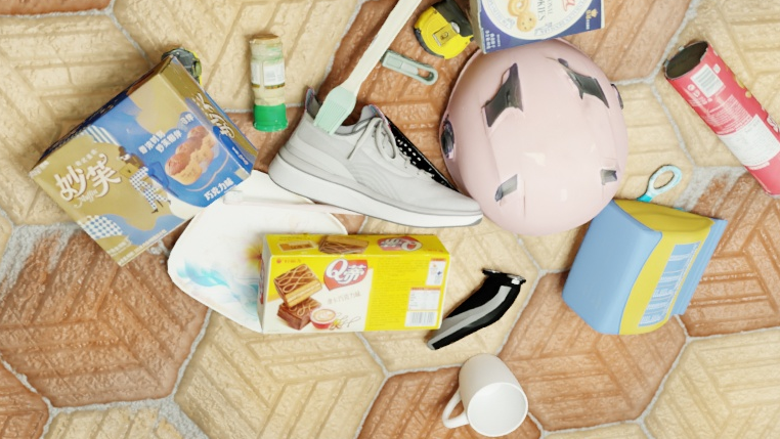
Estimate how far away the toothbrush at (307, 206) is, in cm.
115.4
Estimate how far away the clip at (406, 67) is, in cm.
114.2
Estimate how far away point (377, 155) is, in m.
1.077
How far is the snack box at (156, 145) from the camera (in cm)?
107.9
